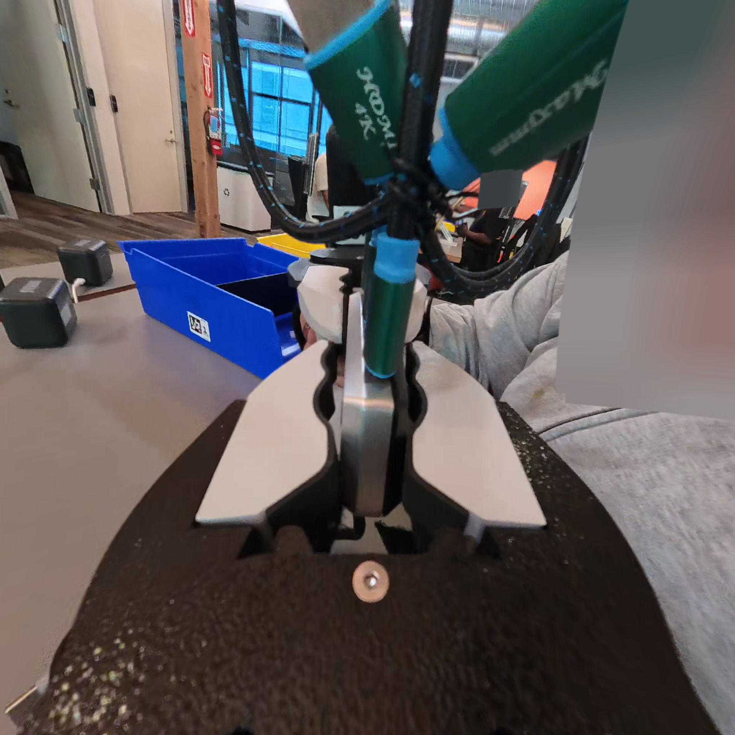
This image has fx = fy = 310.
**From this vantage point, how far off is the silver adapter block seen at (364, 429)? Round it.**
about 8cm

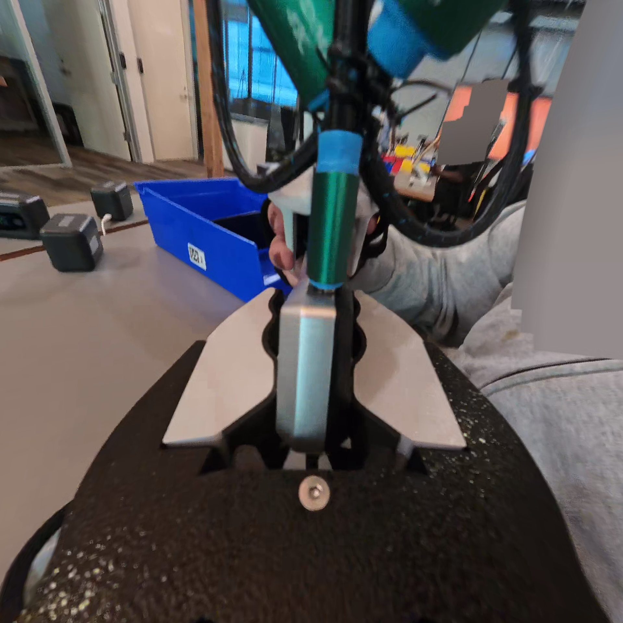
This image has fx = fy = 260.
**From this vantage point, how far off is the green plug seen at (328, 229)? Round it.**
about 7cm

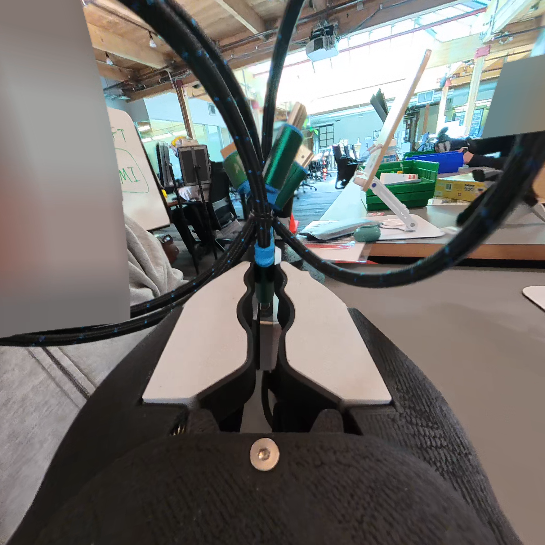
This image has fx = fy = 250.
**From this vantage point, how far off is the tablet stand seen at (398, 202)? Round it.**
about 61cm

